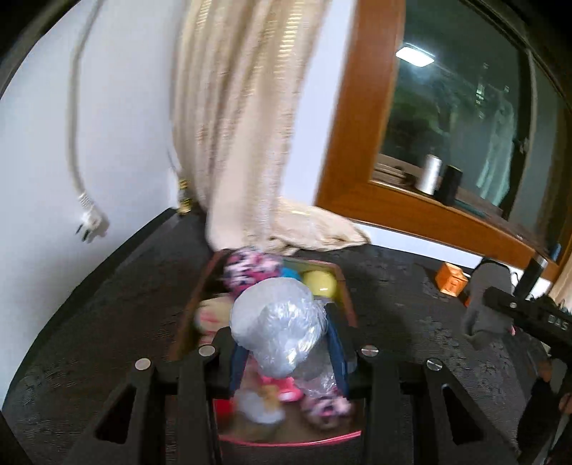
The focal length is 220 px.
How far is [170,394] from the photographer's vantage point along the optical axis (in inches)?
2.44

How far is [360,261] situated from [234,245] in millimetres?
271

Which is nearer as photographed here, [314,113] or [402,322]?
[402,322]

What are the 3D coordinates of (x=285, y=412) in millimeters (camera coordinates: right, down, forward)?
(-4, 160, 176)

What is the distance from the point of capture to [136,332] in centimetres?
21.3

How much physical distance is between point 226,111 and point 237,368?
318 millimetres

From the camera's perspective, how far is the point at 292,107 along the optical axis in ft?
0.729

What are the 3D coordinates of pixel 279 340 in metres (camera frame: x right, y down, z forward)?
(-0.004, 0.038, 0.088)

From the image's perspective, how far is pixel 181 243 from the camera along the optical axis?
0.396 meters

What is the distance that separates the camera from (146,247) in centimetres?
36.1

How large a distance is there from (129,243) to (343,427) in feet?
1.527

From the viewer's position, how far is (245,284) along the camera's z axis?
233mm

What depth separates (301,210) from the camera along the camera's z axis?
453 millimetres

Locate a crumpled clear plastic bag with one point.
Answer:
(278, 322)

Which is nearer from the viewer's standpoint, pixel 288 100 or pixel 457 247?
pixel 288 100

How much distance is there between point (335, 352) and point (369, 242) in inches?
19.89

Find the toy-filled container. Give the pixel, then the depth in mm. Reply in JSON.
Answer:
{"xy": [343, 282], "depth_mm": 291}

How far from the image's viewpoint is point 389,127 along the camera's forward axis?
521 mm

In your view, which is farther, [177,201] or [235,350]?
[177,201]
